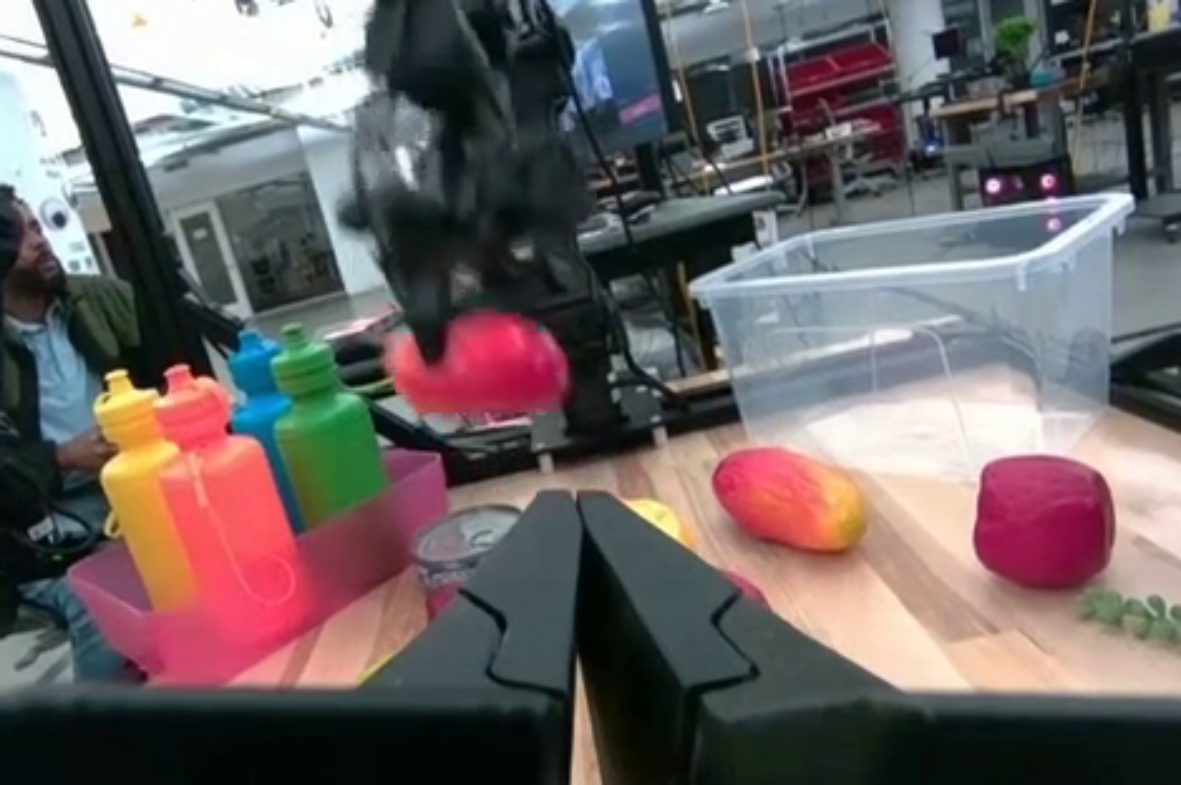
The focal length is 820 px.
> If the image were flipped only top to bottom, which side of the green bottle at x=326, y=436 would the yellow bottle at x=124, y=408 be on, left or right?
Left.
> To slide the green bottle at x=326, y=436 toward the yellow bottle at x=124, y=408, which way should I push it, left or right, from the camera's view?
Left.
